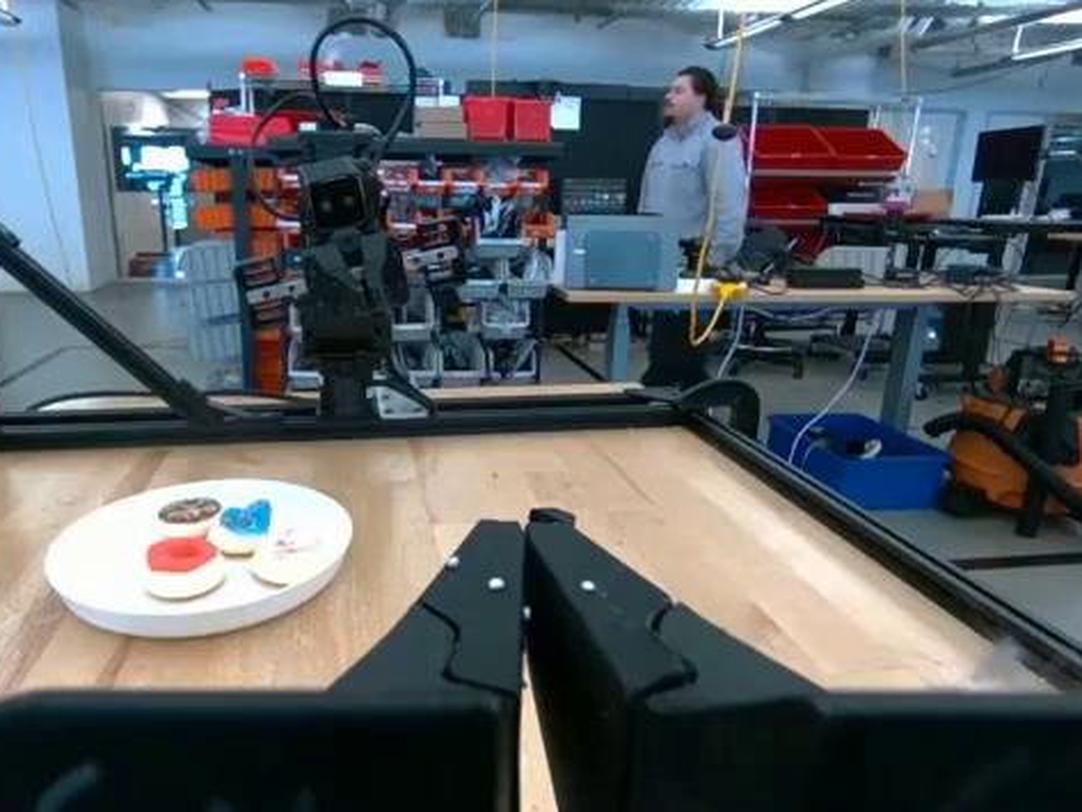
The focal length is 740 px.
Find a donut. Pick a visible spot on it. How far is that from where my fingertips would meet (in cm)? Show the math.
Where the fingertips would meet: at (520, 535), depth ≈ 10.9 cm
Donut: at (186, 566), depth ≈ 45.8 cm
Ahead = object depth - fingertip depth = 45.8 - 10.9 = 34.9 cm
Right of the fingertips ≈ -17.4 cm
Down from the fingertips ≈ 7.9 cm
Distance = sqrt(ahead^2 + right^2 + down^2) = sqrt(34.9^2 + (-17.4)^2 + 7.9^2) = 39.8 cm
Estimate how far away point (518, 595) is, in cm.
7.6
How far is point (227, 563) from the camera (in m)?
0.47
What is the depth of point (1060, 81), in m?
4.65
